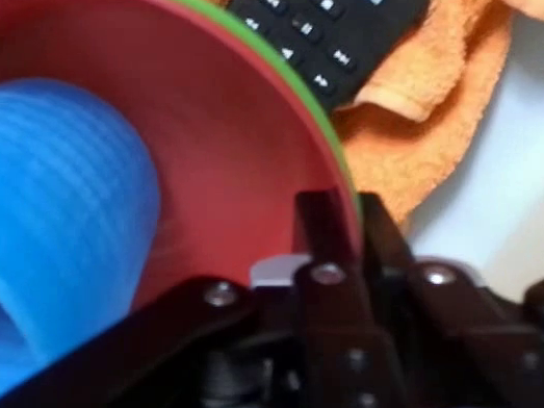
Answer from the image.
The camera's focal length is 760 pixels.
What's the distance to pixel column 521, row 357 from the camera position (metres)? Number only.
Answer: 0.103
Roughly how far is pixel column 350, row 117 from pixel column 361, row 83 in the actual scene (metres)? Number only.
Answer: 0.018
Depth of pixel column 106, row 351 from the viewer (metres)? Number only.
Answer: 0.105
